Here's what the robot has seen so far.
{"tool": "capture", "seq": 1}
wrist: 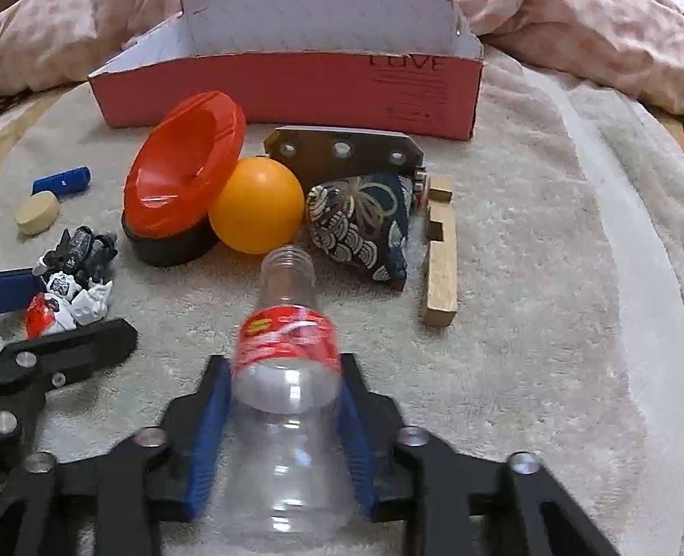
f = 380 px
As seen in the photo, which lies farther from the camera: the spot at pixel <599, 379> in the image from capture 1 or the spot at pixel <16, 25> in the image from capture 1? The spot at pixel <16, 25> in the image from capture 1
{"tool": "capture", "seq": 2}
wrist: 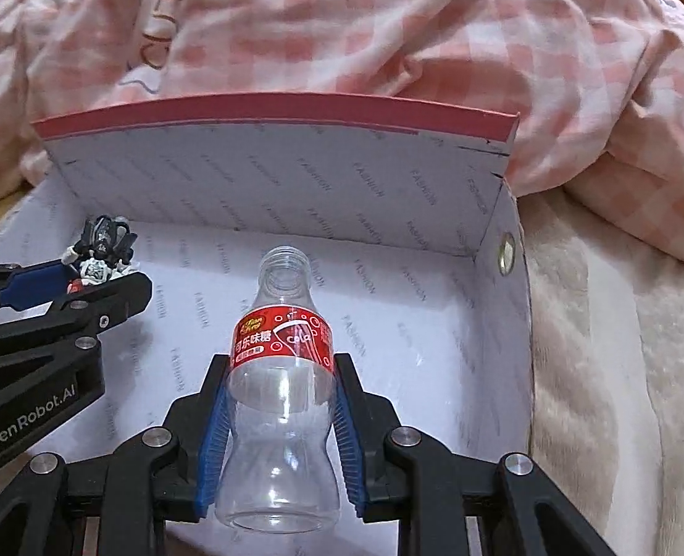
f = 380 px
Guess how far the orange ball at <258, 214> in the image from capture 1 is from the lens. About 0.135 m
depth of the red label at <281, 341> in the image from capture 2 About 0.099 m
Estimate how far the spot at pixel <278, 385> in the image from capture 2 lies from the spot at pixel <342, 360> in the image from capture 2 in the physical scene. About 0.026 m
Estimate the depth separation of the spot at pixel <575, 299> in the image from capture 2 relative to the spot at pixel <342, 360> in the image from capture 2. About 0.074 m
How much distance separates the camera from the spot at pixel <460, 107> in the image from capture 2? About 0.135 m
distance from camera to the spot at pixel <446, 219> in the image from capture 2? About 0.188 m
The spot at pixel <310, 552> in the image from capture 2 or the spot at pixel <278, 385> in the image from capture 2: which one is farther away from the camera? The spot at pixel <310, 552> in the image from capture 2
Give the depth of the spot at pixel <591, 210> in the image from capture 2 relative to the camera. About 0.234 m
